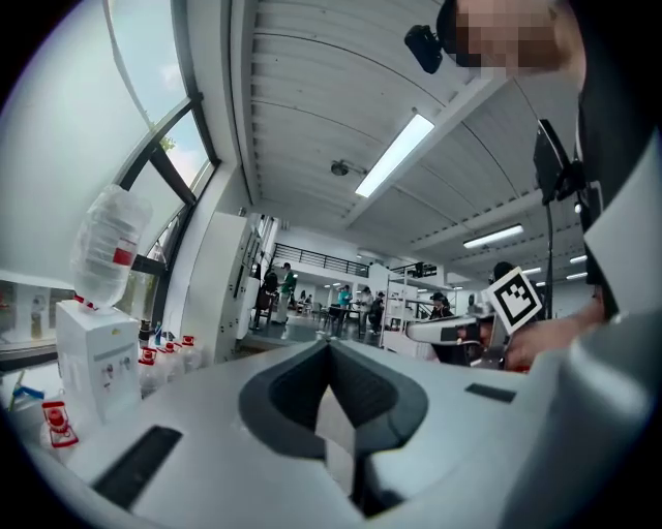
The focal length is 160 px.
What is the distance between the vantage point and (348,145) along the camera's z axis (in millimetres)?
1547

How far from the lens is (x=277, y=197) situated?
9.163ft

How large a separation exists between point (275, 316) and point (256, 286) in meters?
1.967

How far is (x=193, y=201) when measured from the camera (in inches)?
52.49

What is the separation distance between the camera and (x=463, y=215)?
87.17 inches

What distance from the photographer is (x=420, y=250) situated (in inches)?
150.82

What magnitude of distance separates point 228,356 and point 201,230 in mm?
1559

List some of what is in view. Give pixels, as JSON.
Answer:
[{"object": "water dispenser", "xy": [98, 356]}]

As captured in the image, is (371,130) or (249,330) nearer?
(371,130)

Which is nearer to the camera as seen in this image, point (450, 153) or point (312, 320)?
point (450, 153)

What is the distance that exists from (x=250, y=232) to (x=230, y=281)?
0.696 m

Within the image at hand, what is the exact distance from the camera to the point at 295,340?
290.2cm

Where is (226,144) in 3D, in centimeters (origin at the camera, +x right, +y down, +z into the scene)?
(-116.4, -136.3, 129.7)

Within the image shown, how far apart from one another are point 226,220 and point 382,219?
8.814 feet

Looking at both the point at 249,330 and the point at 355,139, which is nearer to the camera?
the point at 355,139

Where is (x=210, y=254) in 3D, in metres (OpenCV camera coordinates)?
(-1.226, -0.109, 1.380)

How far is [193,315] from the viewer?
1224 millimetres

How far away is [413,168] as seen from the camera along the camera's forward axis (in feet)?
5.496
